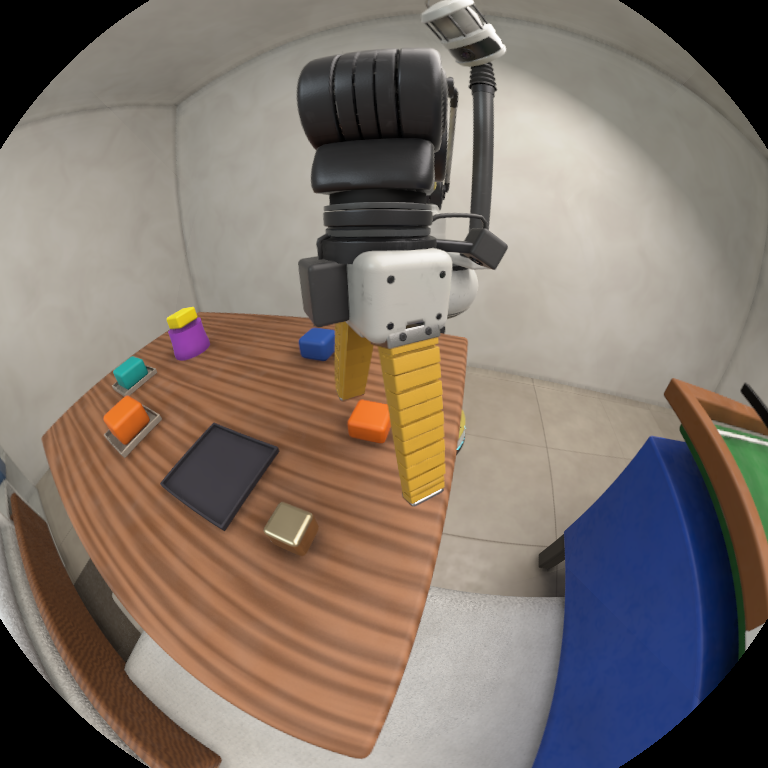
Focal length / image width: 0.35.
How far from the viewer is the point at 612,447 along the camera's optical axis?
1.245 m

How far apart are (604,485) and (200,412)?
1710mm

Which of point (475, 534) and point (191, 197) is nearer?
point (475, 534)

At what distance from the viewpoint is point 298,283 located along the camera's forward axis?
1970mm

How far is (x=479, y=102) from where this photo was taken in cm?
36.1

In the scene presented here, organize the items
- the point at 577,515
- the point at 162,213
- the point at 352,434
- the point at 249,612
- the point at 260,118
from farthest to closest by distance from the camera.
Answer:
the point at 162,213
the point at 260,118
the point at 577,515
the point at 352,434
the point at 249,612

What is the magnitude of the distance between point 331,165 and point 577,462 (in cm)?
164.4

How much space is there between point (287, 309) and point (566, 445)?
228.5 centimetres

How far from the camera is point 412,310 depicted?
13.4 cm

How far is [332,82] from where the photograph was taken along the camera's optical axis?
0.068 m

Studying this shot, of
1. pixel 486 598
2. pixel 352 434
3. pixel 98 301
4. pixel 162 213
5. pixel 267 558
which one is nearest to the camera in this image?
pixel 267 558

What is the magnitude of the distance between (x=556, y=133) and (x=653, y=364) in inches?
70.73

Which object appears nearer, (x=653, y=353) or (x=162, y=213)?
(x=653, y=353)

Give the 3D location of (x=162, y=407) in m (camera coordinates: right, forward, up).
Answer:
(-0.410, 0.384, -0.044)

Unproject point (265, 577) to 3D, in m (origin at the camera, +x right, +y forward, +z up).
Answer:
(-0.113, 0.195, -0.184)

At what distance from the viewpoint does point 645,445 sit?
423mm

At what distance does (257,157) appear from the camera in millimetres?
1390

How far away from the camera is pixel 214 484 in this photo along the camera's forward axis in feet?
0.887

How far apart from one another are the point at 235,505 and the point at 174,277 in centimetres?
291.0

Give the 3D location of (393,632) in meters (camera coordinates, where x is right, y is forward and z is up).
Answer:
(0.008, 0.160, -0.209)

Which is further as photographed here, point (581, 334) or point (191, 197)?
point (191, 197)

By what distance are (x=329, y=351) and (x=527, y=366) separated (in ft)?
5.741

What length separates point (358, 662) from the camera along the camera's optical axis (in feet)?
0.448
